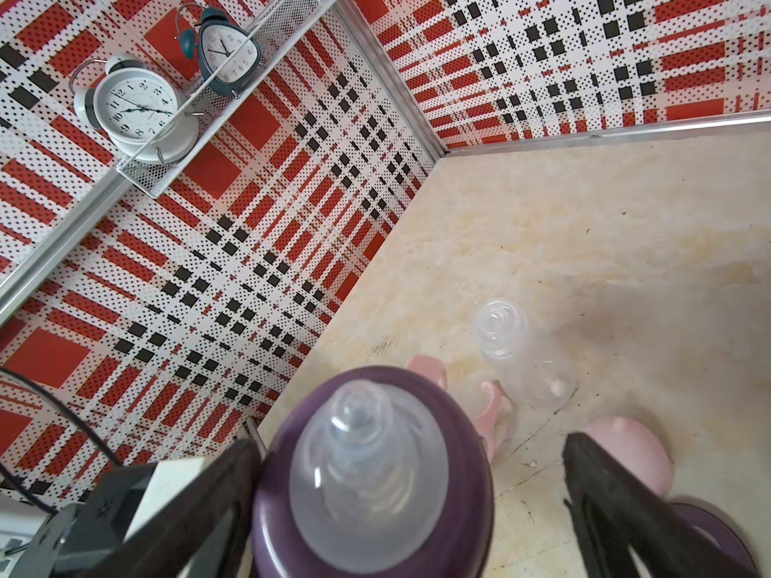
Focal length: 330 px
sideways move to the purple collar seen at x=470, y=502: 1.5 cm right
